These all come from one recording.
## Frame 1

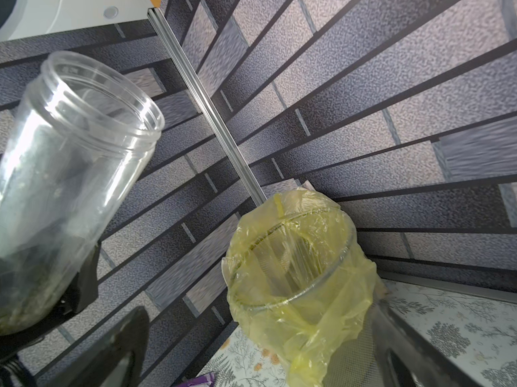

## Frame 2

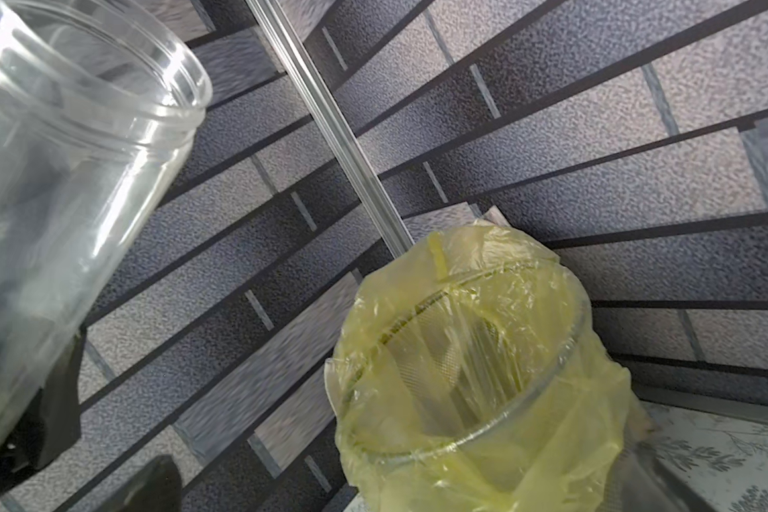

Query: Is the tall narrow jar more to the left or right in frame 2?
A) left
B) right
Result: A) left
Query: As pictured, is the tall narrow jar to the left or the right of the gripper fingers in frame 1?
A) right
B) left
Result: B) left
